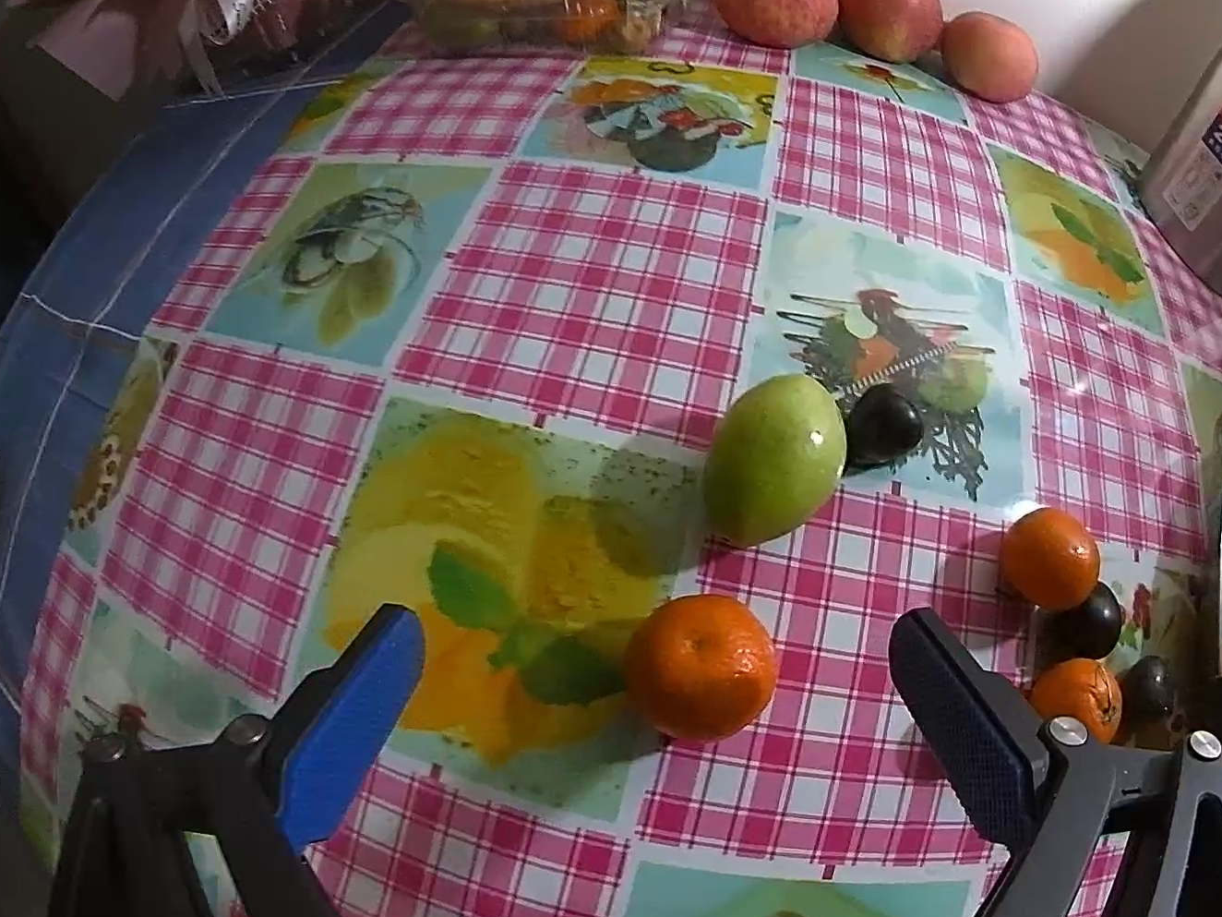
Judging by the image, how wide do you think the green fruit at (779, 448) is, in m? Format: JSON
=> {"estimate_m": 0.037}
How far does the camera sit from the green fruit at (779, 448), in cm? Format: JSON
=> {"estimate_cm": 15.1}
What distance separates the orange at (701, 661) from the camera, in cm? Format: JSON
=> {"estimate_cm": 12.9}
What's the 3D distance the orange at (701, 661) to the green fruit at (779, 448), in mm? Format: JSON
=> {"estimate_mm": 60}
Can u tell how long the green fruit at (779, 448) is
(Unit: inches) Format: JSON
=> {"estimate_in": 2.1}
